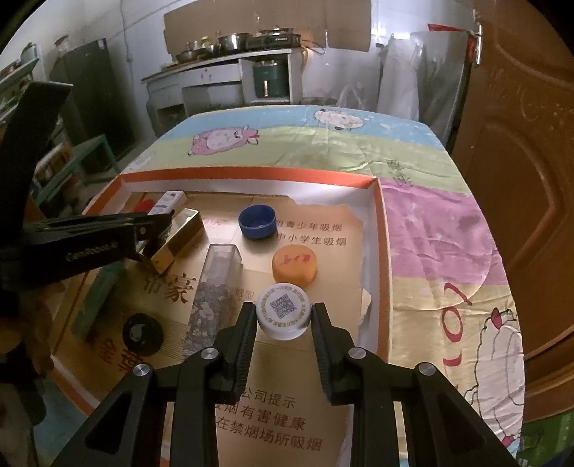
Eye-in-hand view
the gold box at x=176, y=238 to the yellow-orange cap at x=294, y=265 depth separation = 2.3 cm.
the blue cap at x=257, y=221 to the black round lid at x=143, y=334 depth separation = 6.5 cm.
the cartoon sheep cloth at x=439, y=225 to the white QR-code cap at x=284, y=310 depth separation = 7.3 cm.
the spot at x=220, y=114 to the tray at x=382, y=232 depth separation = 29.9 cm.
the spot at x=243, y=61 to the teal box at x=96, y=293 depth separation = 104.4 cm.
